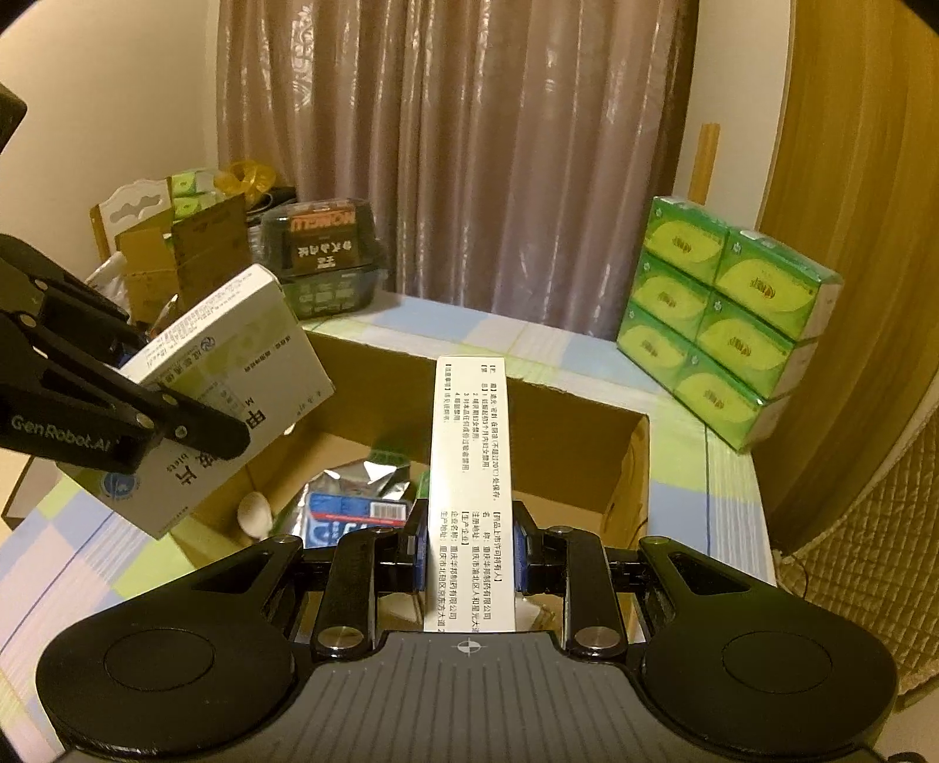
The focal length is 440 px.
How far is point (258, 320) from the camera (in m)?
0.159
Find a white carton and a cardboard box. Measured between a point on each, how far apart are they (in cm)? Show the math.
White carton: at (470, 554), depth ≈ 11.2 cm
Cardboard box: at (663, 290), depth ≈ 54.4 cm
Difference across the image ≈ 33.1 cm
Depth difference = 54.4 − 11.2 = 43.2 cm
Straight-line distance = √(difference across the image² + depth difference²) = √(33.1² + 43.2²) = 54.4 cm
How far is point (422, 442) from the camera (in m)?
0.427
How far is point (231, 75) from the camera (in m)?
1.263
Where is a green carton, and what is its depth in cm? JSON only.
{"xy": [793, 292], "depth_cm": 36.6}
